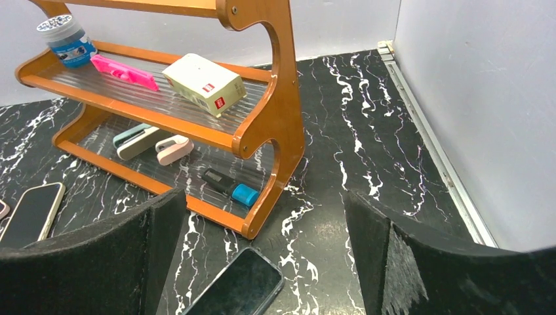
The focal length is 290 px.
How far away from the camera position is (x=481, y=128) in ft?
1.278

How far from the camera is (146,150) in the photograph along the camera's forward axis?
1.872 ft

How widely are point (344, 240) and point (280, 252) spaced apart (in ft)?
0.301

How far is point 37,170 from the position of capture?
0.580m

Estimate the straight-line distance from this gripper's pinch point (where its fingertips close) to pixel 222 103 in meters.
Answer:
0.234

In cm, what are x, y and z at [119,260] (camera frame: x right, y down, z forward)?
(-4.9, 3.1, 8.6)

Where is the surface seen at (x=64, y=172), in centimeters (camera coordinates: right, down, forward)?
(-43.0, 2.5, 56.5)

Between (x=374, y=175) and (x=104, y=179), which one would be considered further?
(x=104, y=179)

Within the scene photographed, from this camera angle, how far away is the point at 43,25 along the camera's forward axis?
18.86 inches

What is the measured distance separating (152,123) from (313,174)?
257mm

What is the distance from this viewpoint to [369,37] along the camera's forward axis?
688 mm

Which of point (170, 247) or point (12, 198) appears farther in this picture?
point (12, 198)

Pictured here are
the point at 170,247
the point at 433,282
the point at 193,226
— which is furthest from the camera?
the point at 193,226

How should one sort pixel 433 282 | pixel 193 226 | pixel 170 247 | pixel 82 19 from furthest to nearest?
pixel 82 19
pixel 193 226
pixel 170 247
pixel 433 282

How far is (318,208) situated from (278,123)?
0.149 m

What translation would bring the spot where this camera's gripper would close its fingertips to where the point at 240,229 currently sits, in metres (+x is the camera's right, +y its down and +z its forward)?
(-0.045, 0.079, 0.252)

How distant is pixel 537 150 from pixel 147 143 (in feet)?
1.905

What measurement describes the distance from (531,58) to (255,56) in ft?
1.799

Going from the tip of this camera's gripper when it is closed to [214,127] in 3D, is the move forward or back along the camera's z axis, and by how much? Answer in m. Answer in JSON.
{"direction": "forward", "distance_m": 0.192}

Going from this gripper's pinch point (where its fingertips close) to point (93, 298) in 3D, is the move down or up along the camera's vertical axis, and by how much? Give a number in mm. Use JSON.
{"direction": "down", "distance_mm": 19}

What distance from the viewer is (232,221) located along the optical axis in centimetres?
41.2

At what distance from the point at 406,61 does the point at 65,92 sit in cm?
65.5

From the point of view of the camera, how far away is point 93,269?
74 millimetres

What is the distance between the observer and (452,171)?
0.440 meters

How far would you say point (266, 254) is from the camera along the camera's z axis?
40.1 cm

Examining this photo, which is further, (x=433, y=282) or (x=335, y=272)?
(x=335, y=272)

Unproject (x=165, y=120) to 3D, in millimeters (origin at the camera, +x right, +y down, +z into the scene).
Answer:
(-145, -51, 364)
